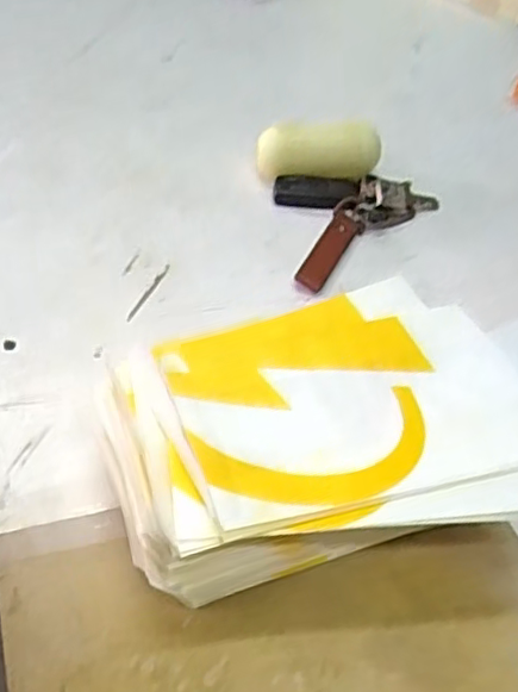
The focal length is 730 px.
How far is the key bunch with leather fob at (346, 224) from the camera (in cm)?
54.3
